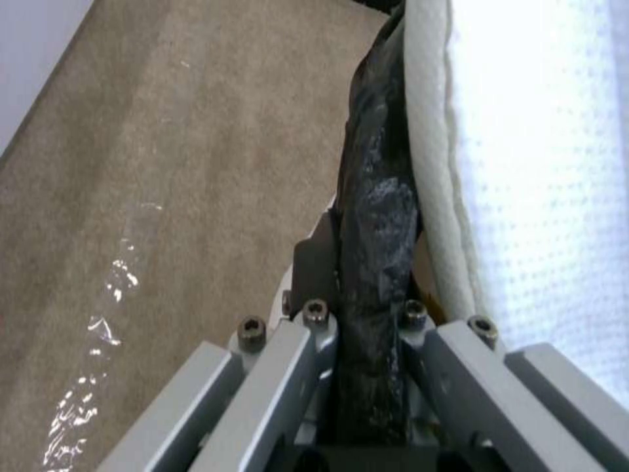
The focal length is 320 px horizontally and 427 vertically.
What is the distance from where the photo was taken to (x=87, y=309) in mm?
467

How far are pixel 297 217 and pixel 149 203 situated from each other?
265 millimetres

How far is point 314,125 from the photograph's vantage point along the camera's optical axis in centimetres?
73.2

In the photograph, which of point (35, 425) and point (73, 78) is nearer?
point (35, 425)

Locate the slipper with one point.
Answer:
(524, 164)

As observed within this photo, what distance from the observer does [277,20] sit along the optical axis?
83.6 centimetres

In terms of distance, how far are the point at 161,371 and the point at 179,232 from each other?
176 mm

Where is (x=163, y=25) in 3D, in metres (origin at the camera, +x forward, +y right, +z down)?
(0.721, -0.341, -0.361)

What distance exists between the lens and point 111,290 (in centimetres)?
48.6

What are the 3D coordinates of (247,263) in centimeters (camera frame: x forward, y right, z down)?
(56.3, -11.6, 3.5)

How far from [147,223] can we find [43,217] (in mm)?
150

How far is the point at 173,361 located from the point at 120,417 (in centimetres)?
8.3

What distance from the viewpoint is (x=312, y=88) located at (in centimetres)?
77.6

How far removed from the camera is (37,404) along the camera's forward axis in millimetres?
412

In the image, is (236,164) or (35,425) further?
(236,164)

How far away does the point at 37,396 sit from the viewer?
16.31 inches

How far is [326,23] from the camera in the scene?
35.03 inches
